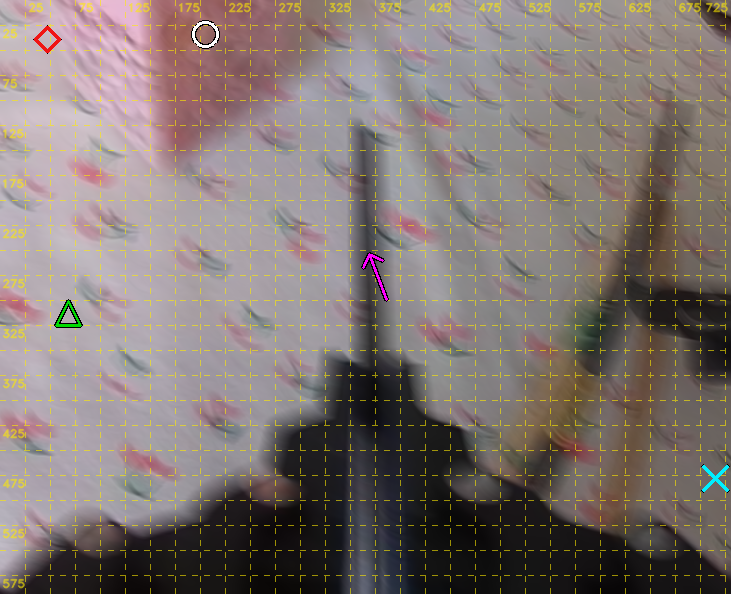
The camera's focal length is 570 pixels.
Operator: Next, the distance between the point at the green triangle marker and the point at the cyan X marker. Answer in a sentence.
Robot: Between the point at the green triangle marker and the point at the cyan X marker, the distance is 264 millimeters.
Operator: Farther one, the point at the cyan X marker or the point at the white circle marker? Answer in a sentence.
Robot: Seen from the camera, of the point at the cyan X marker and the point at the white circle marker the further one is the point at the cyan X marker.
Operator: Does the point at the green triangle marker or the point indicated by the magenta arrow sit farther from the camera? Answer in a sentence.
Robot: Comparing the point indicated by the magenta arrow and the point at the green triangle marker, the more distant object is the point at the green triangle marker.
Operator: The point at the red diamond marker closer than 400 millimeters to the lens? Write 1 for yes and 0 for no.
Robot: 1
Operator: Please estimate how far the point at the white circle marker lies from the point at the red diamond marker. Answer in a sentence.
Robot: distance from the point at the white circle marker to the point at the red diamond marker is roughly 117 millimeters
